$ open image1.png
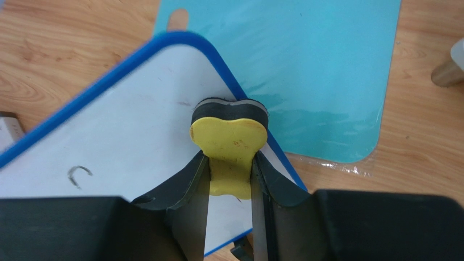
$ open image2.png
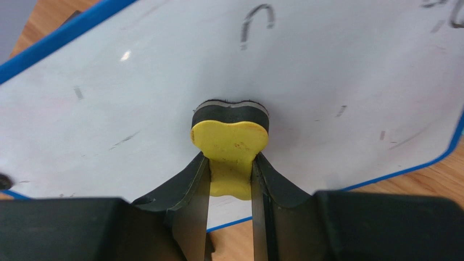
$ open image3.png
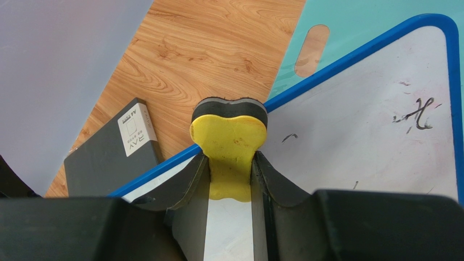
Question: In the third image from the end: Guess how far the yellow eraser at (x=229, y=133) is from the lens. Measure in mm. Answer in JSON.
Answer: {"estimate_mm": 113}

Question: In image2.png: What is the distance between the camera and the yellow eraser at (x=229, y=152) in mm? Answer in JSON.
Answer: {"estimate_mm": 118}

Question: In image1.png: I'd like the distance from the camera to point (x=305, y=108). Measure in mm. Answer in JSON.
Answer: {"estimate_mm": 266}

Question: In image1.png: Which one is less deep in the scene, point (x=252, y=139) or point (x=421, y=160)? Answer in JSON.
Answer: {"estimate": "point (x=252, y=139)"}

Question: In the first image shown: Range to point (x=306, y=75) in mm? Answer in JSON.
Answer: {"estimate_mm": 270}

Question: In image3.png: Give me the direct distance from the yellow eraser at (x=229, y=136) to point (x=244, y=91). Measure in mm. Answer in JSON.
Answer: {"estimate_mm": 255}

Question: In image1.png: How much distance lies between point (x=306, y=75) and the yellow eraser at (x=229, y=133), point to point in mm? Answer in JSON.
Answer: {"estimate_mm": 193}

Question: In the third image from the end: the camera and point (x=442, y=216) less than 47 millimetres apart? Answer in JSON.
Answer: {"estimate": true}

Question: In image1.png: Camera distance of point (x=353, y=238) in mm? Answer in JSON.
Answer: {"estimate_mm": 30}

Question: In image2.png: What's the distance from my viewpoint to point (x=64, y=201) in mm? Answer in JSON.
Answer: {"estimate_mm": 34}

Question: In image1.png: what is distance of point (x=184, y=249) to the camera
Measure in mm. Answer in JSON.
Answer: {"estimate_mm": 68}

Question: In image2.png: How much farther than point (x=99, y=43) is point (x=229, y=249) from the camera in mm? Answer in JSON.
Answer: {"estimate_mm": 153}

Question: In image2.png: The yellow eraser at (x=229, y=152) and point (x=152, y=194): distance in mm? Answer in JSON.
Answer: {"estimate_mm": 46}

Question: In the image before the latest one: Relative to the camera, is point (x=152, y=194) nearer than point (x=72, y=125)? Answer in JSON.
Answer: {"estimate": true}

